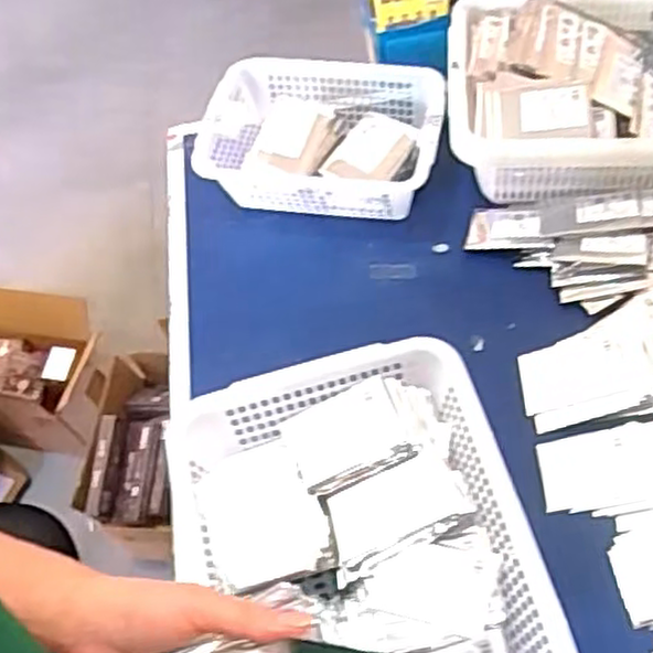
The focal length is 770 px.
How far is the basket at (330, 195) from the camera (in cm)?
90.3
